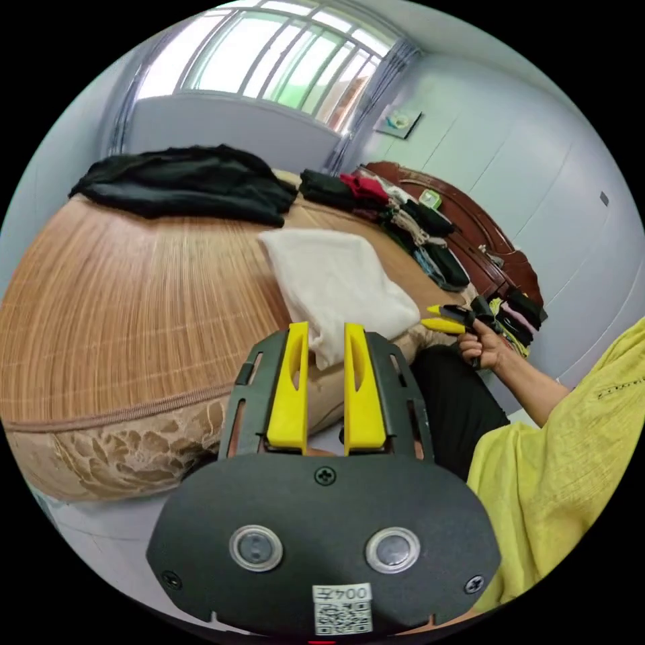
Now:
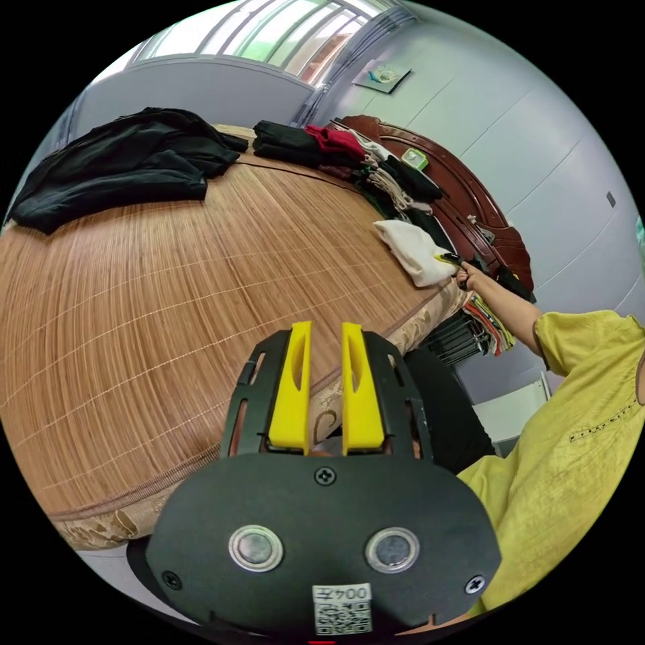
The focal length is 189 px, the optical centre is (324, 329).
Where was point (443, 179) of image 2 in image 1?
[455, 215]
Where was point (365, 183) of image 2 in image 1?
[390, 223]
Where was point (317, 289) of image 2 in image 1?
hidden
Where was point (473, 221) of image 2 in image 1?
[483, 250]
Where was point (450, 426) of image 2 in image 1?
[465, 390]
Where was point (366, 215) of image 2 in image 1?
[391, 249]
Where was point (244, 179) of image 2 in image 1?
[302, 217]
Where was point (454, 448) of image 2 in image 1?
[470, 405]
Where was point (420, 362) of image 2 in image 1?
[437, 348]
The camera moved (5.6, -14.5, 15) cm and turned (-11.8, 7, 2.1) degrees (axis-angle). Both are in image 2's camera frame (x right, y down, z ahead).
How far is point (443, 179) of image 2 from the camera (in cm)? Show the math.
In image 1: (455, 215)
Lens distortion: too large to triangulate
Estimated depth: about 103.2 cm
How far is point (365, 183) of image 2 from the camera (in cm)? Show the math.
In image 1: (390, 223)
Lens distortion: too large to triangulate
Estimated depth: about 93.3 cm
